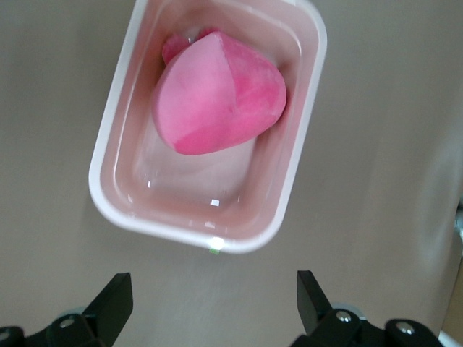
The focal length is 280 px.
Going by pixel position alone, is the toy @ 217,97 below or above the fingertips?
above
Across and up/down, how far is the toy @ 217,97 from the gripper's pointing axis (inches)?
left by 0.3, up by 5.2
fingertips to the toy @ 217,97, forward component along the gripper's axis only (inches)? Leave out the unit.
7.7
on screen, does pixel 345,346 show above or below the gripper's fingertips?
below
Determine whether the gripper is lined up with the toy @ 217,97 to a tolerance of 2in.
no
